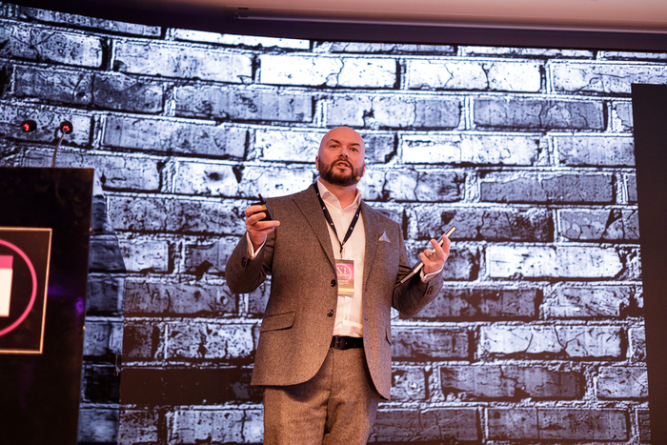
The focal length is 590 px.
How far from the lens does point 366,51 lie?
2.43m

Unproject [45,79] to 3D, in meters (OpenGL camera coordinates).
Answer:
(-1.06, 0.53, -2.18)

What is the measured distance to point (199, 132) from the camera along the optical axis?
7.47 ft

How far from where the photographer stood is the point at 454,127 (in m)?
2.40

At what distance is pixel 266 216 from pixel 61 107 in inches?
43.4

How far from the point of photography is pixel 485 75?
2457 millimetres

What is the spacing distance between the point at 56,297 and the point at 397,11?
1.83m

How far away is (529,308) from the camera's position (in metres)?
2.31

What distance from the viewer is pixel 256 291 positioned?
86.4 inches

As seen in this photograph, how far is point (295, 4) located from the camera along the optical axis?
2400mm

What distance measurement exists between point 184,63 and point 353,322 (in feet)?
4.13

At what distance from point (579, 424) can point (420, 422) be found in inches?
24.2

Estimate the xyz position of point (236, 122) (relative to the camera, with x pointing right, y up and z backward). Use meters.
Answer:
(-0.38, 0.39, -2.30)

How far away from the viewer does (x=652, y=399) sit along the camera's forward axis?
7.46 feet

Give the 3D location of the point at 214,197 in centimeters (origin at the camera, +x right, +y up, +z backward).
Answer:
(-45, 9, -224)

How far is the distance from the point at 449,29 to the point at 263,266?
1337 mm

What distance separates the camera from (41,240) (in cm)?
117

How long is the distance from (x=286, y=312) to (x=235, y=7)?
4.24ft
